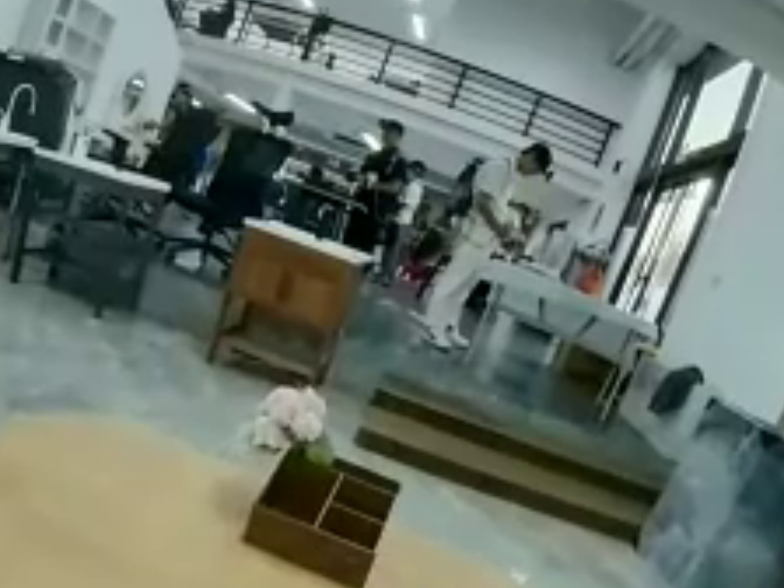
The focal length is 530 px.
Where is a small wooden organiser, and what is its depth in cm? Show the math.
Position in the image: (323, 512)
Endpoints: (265, 487), (380, 538)
Size in pixels = sqrt((380 - 265)**2 + (538 - 487)**2) = 126 px
True size ~ 19.5 cm
Depth = focal length * true size / size in pixels = 530 * 19.5 / 126 = 82.0 cm
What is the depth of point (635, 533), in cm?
228.4
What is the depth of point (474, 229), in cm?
336.7
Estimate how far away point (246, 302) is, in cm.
270.3
